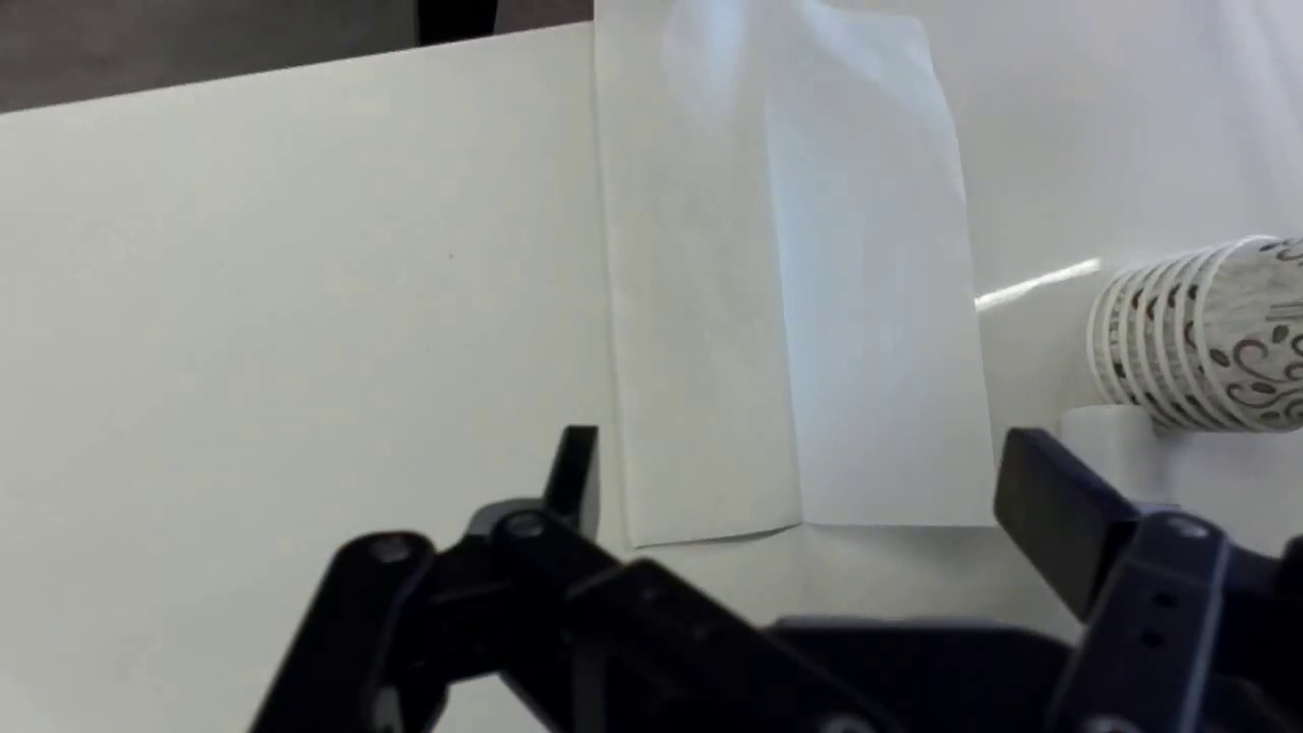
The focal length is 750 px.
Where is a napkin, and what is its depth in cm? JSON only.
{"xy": [701, 306], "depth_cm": 31.6}
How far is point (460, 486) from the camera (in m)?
0.282
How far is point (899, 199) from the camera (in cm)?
33.2
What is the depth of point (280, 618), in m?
0.260
